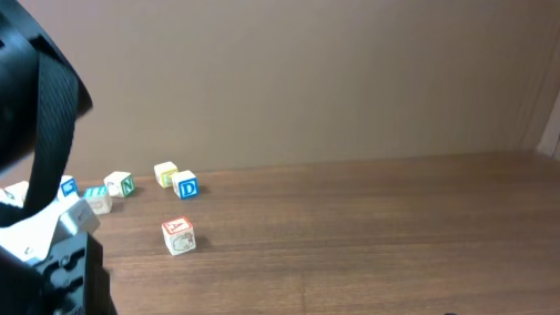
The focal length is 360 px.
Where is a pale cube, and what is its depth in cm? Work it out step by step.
Pixel: (179, 231)
Endpoints: (174, 220), (184, 251)
Size in the image = √((184 - 174)² + (251 - 220)²) = 33 px
Physical size ≈ 3.9 cm
Depth = focal length · physical size / size in the image = 360 · 3.9 / 33 = 42.5 cm
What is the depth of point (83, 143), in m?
0.604
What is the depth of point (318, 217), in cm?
48.3
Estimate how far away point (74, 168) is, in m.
0.625
